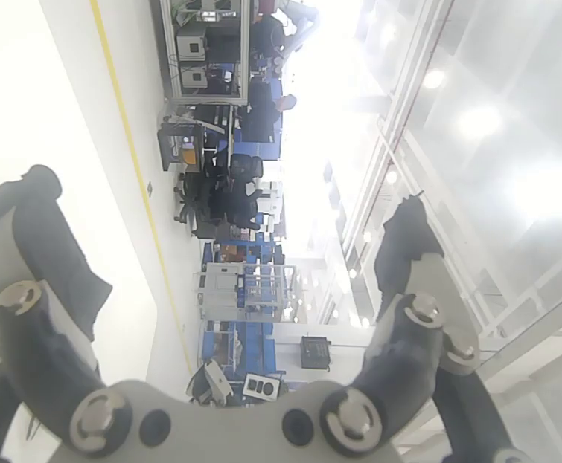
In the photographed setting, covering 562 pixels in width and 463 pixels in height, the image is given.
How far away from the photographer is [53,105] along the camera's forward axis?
39.7cm

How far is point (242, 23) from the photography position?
2.933 meters

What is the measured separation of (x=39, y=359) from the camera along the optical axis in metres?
0.067

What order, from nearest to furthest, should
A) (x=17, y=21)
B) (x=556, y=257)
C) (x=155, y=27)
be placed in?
(x=17, y=21), (x=155, y=27), (x=556, y=257)

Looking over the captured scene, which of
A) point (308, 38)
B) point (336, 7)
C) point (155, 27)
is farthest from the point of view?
point (336, 7)

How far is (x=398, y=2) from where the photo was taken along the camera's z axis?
251.89 inches

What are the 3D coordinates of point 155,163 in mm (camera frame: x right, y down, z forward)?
(-1279, -698, 3148)

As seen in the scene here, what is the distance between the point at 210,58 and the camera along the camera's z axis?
3.290m

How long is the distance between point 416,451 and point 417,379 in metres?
7.574

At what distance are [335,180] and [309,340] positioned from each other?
3.531 metres

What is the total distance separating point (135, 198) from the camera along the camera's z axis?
2.663 metres

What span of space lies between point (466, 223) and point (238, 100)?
445.9cm

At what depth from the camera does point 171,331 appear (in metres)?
4.488

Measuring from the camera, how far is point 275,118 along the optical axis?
12.619 feet

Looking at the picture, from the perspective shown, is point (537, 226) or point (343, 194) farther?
point (343, 194)

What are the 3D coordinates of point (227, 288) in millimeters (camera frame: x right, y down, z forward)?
(-1097, 1064, 6544)

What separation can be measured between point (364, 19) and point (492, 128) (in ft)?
12.237

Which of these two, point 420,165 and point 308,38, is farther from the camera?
point 420,165

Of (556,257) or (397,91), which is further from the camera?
(397,91)

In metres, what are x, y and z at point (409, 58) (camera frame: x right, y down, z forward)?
(2.375, -3.314, 6.296)

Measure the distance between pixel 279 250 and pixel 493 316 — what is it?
3.639 m

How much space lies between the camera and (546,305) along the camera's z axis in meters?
4.948

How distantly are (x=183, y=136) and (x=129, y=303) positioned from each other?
2886mm
